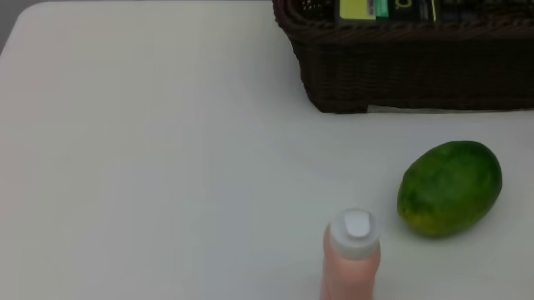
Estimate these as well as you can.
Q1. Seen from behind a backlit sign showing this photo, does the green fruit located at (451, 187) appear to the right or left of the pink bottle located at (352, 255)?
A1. left

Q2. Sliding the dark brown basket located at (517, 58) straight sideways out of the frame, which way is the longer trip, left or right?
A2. left

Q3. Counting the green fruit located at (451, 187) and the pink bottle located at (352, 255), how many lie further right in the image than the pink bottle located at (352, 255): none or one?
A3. one

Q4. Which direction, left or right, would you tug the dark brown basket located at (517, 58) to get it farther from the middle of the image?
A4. right

